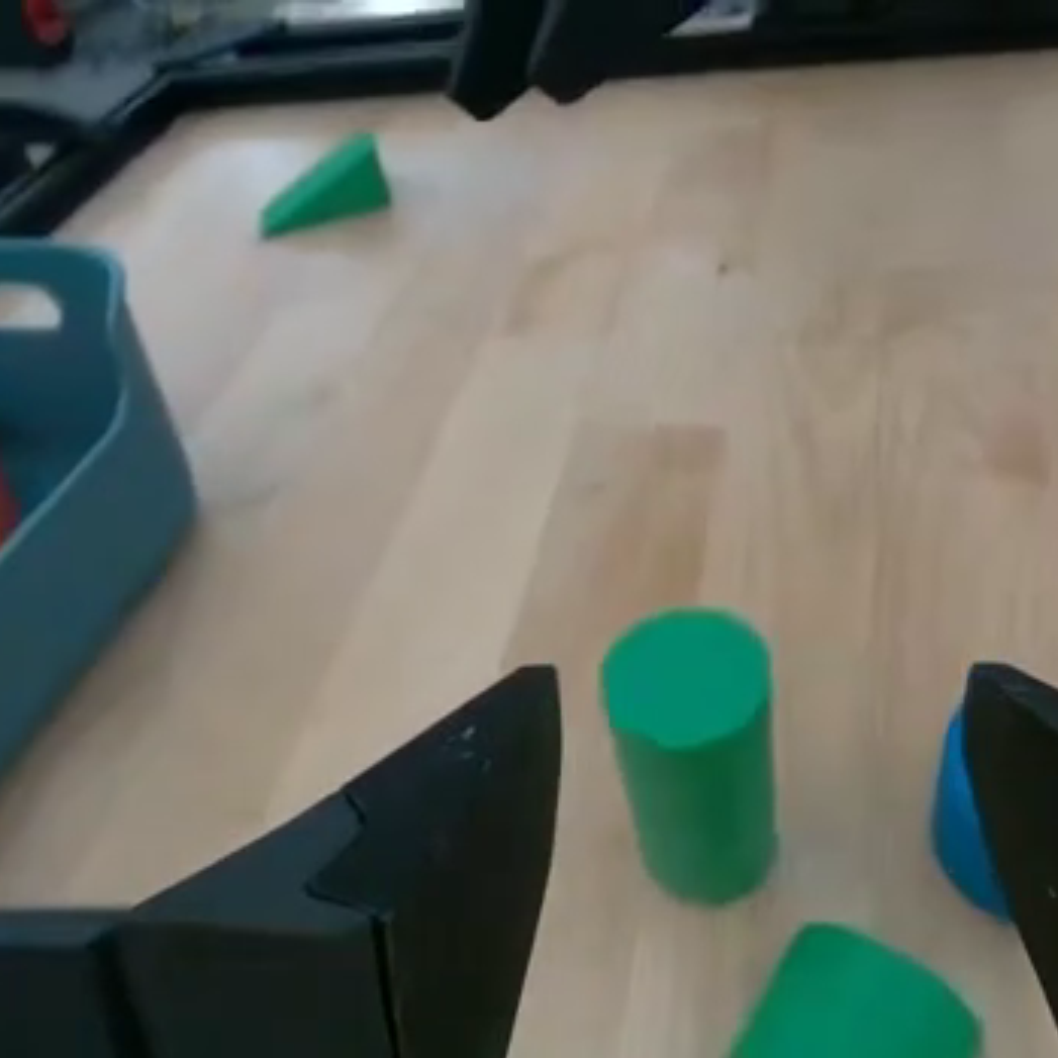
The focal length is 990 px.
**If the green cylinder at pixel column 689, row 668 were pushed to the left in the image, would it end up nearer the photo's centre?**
yes

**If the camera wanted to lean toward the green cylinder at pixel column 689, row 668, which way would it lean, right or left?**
right

